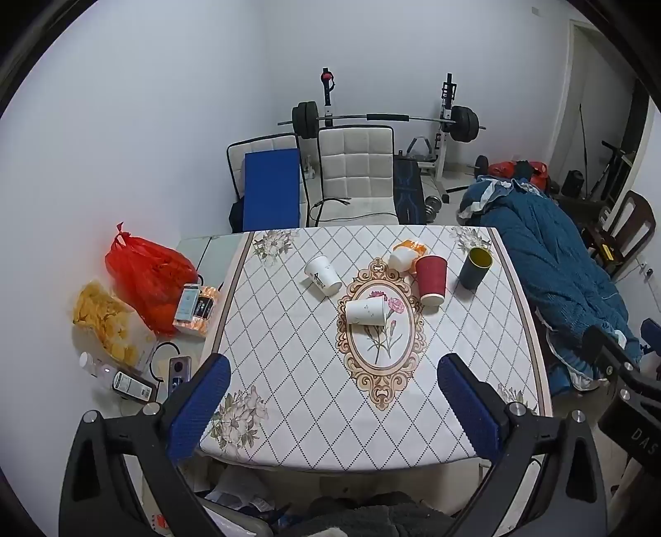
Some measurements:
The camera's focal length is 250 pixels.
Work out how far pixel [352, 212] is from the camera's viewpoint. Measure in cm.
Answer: I'd estimate 137.5 cm.
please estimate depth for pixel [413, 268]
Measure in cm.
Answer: Pixel [413, 268] sits about 68.8 cm away.
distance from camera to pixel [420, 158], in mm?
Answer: Maybe 2285 mm.
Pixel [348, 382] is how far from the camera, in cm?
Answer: 53.9 cm or so.
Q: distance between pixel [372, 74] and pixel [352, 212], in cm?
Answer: It's about 142.5 cm.
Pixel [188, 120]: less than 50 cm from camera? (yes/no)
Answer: No.
